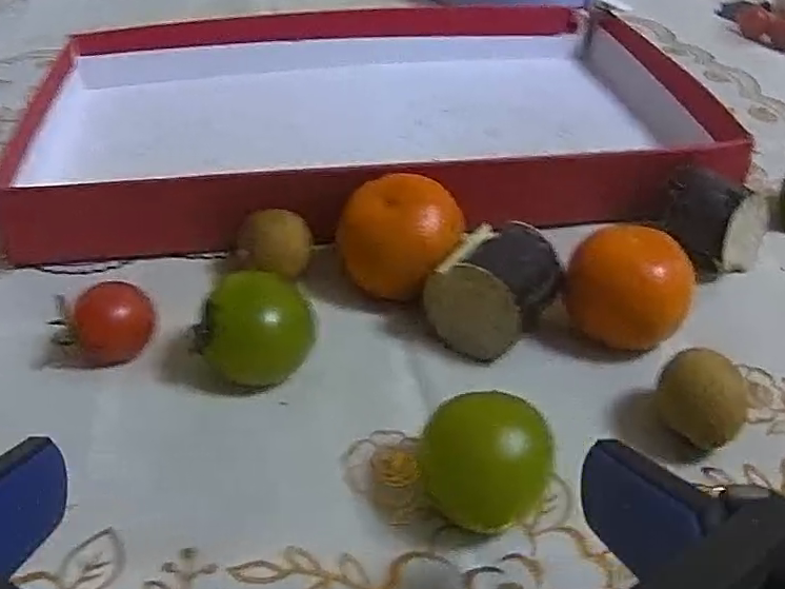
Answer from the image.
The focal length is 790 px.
If you're looking at the round green tomato at column 484, row 450 in the image and want to look at the red tomato at column 111, row 316 next, which way do you shift your gaze, left or right?
Answer: left
In a photo editor, should I drag the red tomato at column 111, row 316 right or left to bring it horizontally closer to the round green tomato at column 484, row 450?
Answer: right
